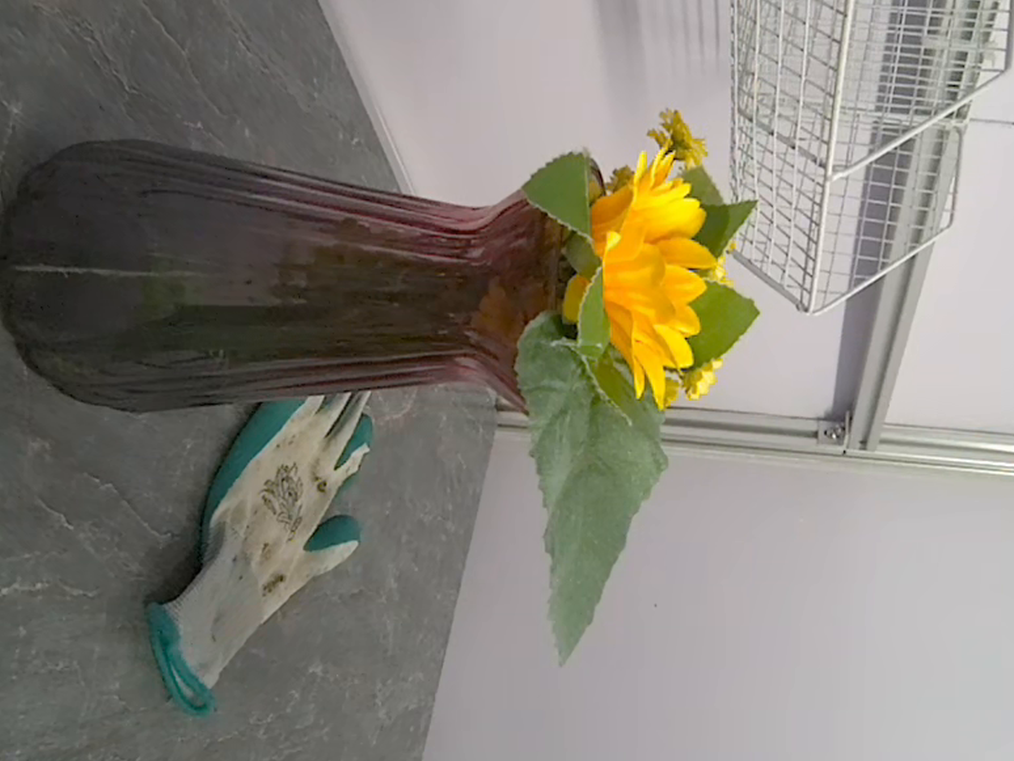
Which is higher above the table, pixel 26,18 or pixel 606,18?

Pixel 606,18

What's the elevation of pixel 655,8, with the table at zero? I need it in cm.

~19.3 cm

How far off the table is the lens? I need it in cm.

~27.8 cm

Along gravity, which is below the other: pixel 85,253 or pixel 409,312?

Pixel 85,253

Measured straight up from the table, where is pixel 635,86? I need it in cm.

~17.5 cm

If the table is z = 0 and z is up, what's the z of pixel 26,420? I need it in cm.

~0.0 cm

